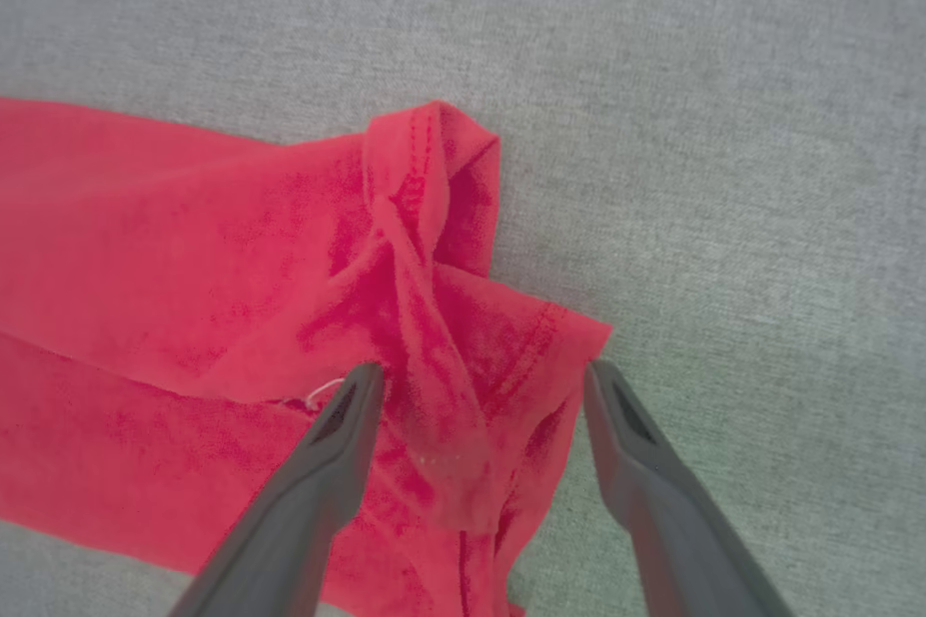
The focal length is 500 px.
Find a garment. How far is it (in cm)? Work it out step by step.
Position in the image: (118, 280)
Opposite edges: (126, 553), (239, 139)
Size in pixels = √((239 - 126)² + (553 - 139)²) = 429 px
Actual size ≈ 13.8 cm
Distance = focal length × actual size / size in pixels = 500 × 13.8 / 429 = 16.1 cm
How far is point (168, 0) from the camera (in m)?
0.175
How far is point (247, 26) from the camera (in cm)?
16.8
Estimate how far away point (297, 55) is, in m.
0.164
